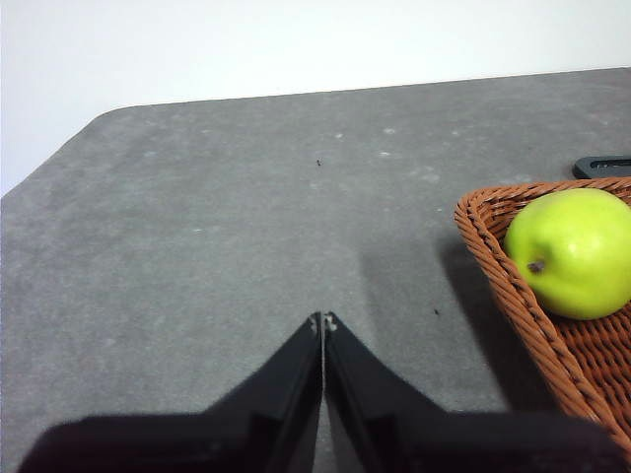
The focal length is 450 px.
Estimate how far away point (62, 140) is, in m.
0.742
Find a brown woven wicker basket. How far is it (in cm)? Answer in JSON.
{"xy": [596, 350], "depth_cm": 24.6}
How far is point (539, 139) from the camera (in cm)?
51.6
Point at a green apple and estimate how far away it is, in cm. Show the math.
Location: (568, 240)
Edges: (567, 190), (567, 316)
Apparent size = 316 − 190 = 126 px
Real size ≈ 7.0 cm
Distance = focal length × real size / apparent size = 450 × 7.0 / 126 = 25.0 cm
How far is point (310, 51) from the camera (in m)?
0.686
